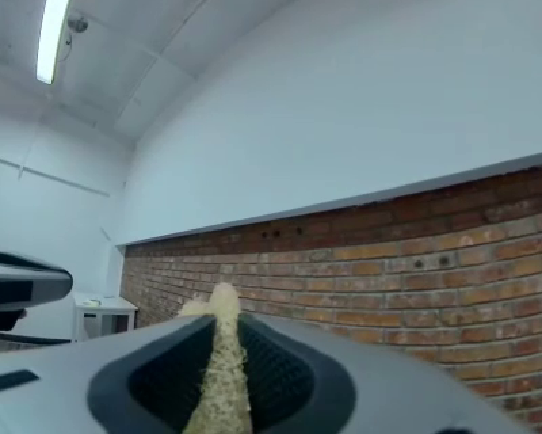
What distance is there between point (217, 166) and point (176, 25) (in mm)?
1398

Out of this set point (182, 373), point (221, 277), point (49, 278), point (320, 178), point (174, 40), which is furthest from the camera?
point (174, 40)

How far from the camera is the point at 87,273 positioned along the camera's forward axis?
188.3 cm

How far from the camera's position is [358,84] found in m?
0.73

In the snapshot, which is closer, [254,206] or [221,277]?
[254,206]

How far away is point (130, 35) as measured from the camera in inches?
46.75

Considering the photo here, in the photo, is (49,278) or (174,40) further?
(174,40)

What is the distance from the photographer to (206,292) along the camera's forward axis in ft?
3.79

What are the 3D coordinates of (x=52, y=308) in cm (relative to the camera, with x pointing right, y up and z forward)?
(-250.1, -113.1, 145.6)

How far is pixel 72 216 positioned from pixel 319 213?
111.80 inches

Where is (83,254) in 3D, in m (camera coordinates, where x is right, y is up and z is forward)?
(-2.311, -0.491, 1.888)

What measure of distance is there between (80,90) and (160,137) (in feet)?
4.23

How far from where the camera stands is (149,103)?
2.01 metres

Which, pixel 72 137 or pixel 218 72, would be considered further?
pixel 72 137

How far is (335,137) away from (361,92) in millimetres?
214

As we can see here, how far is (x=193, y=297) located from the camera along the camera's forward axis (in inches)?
47.76

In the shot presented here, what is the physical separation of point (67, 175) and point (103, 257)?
1212 millimetres

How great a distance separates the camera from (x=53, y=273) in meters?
0.12

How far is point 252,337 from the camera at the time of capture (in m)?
0.10

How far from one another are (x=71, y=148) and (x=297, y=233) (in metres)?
3.11

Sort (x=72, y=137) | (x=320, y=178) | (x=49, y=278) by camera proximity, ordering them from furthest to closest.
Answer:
(x=72, y=137) → (x=320, y=178) → (x=49, y=278)

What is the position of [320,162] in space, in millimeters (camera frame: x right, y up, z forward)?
(190, 205, 770)

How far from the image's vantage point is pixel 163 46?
1.38 m
